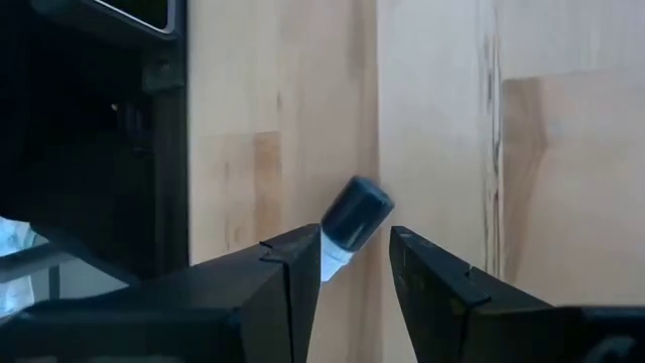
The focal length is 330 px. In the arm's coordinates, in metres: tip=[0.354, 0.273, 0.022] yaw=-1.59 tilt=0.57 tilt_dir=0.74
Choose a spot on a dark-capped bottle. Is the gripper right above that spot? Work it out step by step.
Dark-capped bottle: pixel (352, 221)
Spot straight below the gripper: (371, 232)
Offset right in the picture ≈ -0.006 m
Offset up in the picture ≈ 0.004 m
Picture right, in the arm's axes = (cos(yaw), sin(yaw)) = (cos(-1.59), sin(-1.59)) = (-0.019, -1.000)
Picture up, in the arm's axes = (-sin(yaw), cos(yaw)) = (1.000, -0.019)
Move = offset right · picture right + offset up · picture up = -0.006 · (-0.019, -1.000) + 0.004 · (1.000, -0.019) = (0.004, 0.006) m
New position = tip + move = (0.354, 0.273) + (0.004, 0.006) = (0.358, 0.279) m
Distance to move = √(0.004² + 0.006²) = 0.007 m
Lined up (within 0.02 m)? 0.007 < 0.02, so yes
